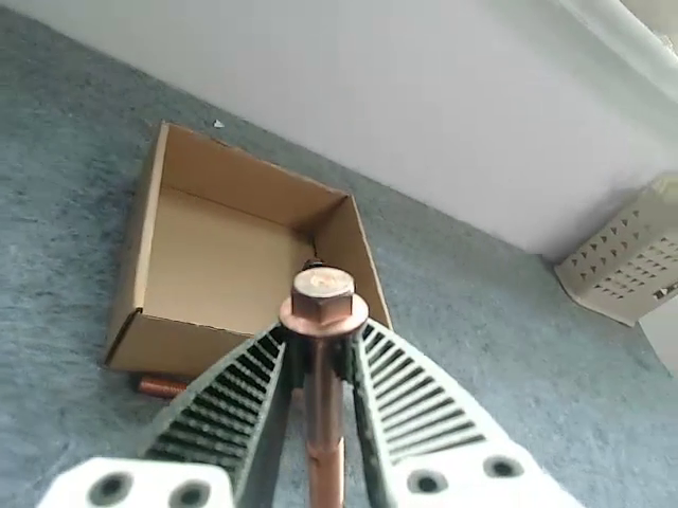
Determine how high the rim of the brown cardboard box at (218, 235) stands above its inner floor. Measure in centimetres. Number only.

4.9

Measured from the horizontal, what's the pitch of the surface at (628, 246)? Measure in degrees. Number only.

89

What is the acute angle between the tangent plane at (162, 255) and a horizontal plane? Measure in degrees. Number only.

1

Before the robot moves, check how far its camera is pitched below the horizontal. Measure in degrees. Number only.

34

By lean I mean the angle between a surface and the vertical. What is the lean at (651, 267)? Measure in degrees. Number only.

1

